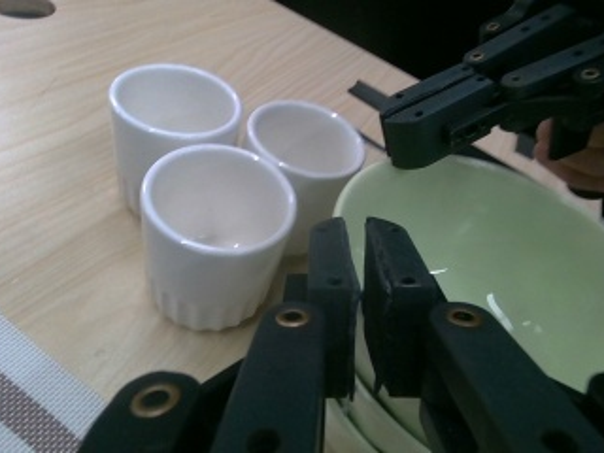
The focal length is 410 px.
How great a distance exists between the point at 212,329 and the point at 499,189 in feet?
0.48

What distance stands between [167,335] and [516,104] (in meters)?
0.18

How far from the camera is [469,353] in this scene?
5.9 centimetres

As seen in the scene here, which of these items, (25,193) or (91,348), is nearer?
(91,348)

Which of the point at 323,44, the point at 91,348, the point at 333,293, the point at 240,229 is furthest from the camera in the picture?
the point at 323,44

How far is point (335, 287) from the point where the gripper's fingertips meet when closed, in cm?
3.9

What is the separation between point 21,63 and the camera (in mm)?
299

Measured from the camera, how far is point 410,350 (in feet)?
0.24

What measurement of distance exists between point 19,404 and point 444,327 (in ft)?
0.57

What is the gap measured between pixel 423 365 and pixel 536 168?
39.9 centimetres

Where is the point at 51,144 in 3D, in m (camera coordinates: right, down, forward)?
(-0.154, -0.051, 0.256)

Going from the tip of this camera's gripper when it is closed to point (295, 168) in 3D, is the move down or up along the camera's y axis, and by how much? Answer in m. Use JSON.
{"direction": "up", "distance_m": 0.034}

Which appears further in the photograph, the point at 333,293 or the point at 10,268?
the point at 10,268

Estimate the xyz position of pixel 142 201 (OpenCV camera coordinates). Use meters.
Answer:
(-0.061, -0.010, 0.159)

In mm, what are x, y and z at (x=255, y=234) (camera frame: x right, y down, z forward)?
(-23, 4, 204)

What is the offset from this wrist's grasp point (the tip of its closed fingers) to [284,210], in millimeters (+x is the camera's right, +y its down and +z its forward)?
(-21, -14, 66)

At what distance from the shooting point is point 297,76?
39.2cm

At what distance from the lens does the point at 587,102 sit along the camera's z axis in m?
0.13

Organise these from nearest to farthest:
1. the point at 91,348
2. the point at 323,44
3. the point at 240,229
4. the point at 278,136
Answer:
the point at 91,348 < the point at 240,229 < the point at 278,136 < the point at 323,44

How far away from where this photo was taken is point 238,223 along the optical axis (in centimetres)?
21.2

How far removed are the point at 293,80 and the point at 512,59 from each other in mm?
252

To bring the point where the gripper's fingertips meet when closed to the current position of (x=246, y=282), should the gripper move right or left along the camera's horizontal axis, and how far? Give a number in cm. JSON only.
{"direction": "left", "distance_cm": 3.7}

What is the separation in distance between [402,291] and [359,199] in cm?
8.9

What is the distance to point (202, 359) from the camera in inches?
7.60

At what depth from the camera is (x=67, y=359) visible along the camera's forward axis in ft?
0.58

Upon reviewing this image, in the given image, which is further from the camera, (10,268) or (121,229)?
(121,229)

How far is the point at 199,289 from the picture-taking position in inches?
6.69
